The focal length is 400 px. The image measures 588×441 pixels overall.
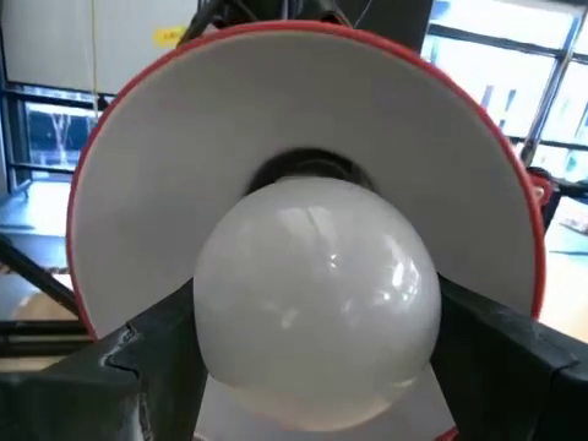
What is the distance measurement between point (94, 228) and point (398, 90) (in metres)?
0.099

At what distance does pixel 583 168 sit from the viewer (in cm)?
416.0

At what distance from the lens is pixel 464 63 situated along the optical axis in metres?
3.582

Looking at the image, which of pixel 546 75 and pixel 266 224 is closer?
pixel 266 224

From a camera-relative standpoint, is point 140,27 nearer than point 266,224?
No

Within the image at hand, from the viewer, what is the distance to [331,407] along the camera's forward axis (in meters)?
0.080

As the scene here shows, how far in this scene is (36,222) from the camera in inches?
108.15

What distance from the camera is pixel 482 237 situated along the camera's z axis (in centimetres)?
12.0

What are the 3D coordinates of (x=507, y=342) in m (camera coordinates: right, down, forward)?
(0.036, 0.021, 0.068)

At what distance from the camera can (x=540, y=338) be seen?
67mm

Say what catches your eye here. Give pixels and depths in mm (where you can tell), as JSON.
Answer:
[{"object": "dark socket", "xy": [305, 165]}, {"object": "white lightbulb", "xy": [311, 300], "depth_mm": 78}]

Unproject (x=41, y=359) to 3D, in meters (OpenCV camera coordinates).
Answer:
(-0.418, 0.230, 0.635)

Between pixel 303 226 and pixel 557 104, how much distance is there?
4.791 metres

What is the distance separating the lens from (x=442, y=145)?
0.362ft

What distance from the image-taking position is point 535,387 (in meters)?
0.062

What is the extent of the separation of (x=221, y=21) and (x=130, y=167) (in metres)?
0.196

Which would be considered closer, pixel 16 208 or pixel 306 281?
pixel 306 281

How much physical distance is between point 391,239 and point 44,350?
73.8 centimetres
